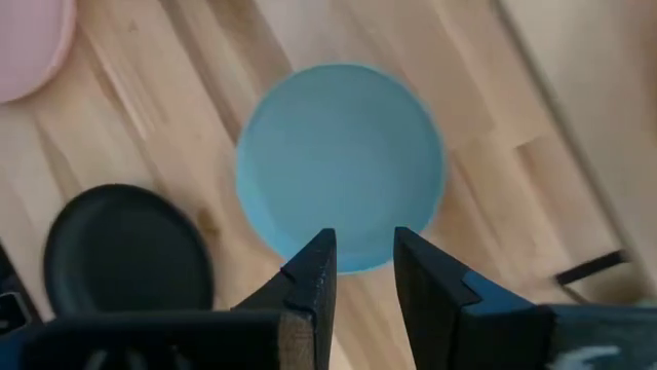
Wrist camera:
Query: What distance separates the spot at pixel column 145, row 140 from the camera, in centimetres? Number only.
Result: 34.6
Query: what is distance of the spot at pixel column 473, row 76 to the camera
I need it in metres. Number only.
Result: 0.285
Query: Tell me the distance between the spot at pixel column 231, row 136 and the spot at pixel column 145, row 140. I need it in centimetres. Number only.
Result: 9.8
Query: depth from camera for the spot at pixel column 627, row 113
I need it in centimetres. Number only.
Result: 26.6
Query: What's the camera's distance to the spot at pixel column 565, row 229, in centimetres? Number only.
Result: 28.2
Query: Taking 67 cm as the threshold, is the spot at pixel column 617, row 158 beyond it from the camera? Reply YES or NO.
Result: NO.
